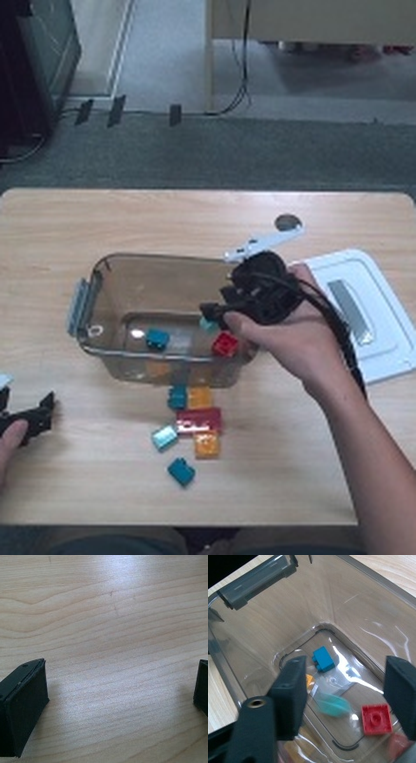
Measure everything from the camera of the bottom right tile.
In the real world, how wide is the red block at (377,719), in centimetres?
3.3 centimetres or so.
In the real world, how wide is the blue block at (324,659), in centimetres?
2.5 centimetres or so.
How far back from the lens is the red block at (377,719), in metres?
Roughly 0.224 metres from the viewpoint.
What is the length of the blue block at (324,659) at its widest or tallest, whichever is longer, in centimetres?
Around 3.7 centimetres long.
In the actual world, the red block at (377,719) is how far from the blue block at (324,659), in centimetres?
Close to 10.6 centimetres.
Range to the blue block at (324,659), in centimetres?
Close to 26.9 centimetres.
